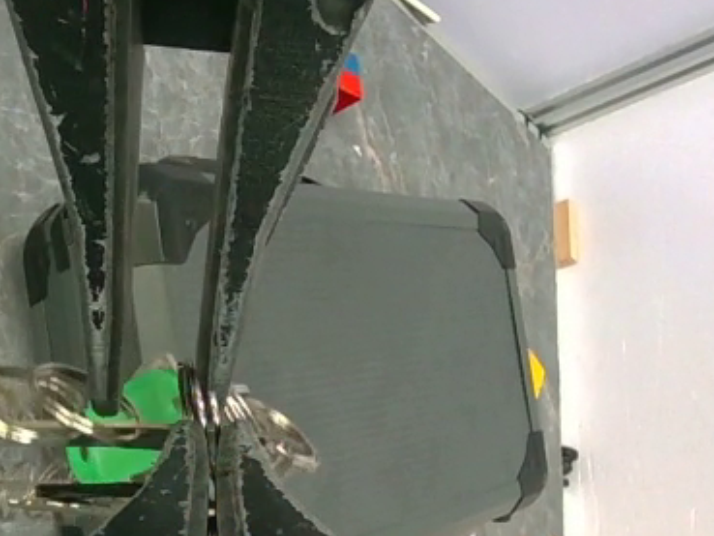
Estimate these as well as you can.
Pixel (521,335) or pixel (649,28), farther from camera?
pixel (649,28)

How far away does pixel (436,264) sit from the point where this was shot? Measure in cm. Digits only.
52.9

please estimate depth for pixel (149,246)
Measure in cm. Digits only.
35.2

Depth estimate for pixel (616,153), please. Measure in cm. Digits only.
97.7

Is pixel (416,49) nearer to the point the photo was taken from than pixel (233,467)? Return a boolean.
False

